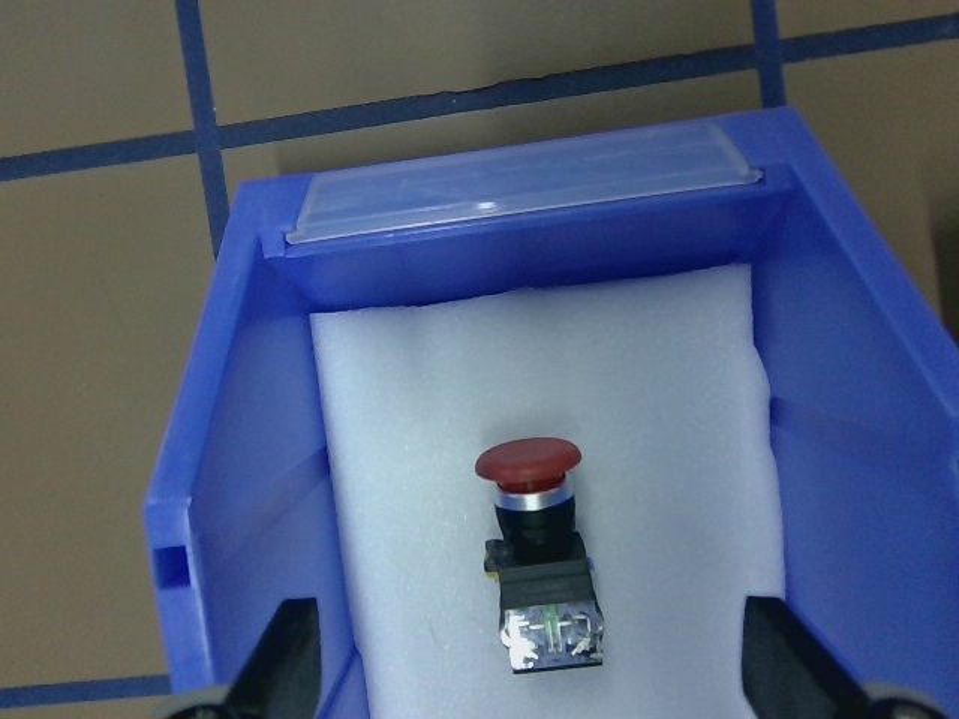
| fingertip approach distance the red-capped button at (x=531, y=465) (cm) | 7.9 |
